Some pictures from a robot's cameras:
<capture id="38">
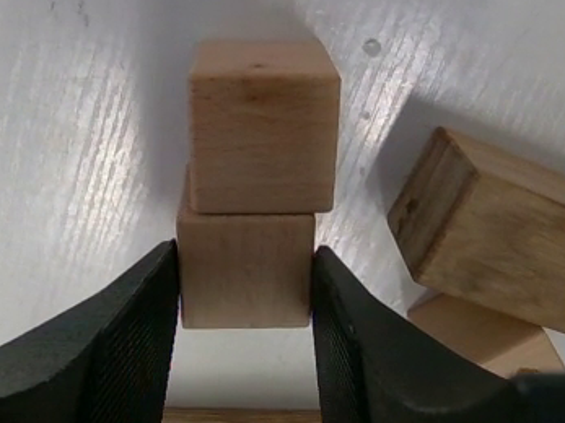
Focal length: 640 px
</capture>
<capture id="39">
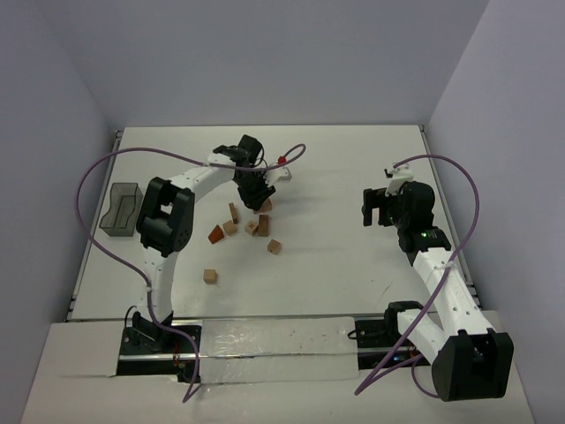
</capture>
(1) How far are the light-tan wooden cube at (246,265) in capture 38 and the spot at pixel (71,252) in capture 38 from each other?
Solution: 5.6 cm
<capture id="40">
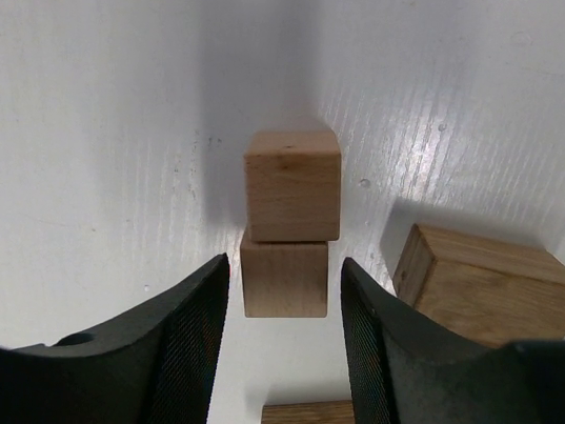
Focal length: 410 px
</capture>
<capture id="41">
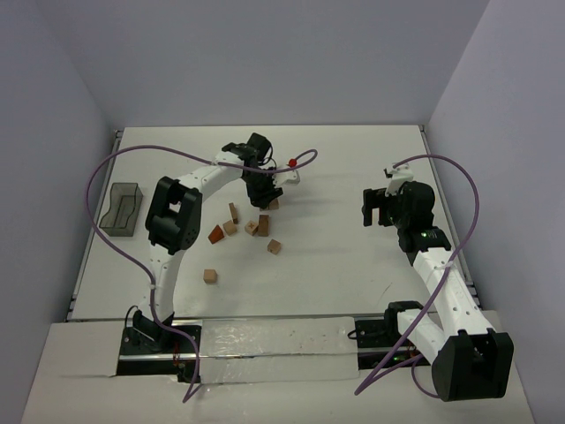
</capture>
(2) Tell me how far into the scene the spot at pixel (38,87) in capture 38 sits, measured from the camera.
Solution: 14.7 cm
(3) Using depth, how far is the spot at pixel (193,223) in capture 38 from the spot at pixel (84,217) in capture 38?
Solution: 4.2 cm
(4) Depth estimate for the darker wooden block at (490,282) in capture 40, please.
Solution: 13.8 cm
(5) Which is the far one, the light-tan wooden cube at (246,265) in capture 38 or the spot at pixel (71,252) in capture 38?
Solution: the spot at pixel (71,252) in capture 38
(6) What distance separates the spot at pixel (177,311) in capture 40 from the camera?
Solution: 9.4 cm
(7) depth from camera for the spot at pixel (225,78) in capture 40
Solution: 14.2 cm
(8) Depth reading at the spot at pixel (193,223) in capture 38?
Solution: 13.7 cm
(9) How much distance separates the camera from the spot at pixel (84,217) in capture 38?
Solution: 16.4 cm
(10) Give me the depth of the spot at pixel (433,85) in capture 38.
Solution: 15.3 cm
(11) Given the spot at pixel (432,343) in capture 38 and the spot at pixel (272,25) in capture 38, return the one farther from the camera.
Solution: the spot at pixel (272,25) in capture 38
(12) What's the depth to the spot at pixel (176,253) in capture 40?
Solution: 17.2 cm
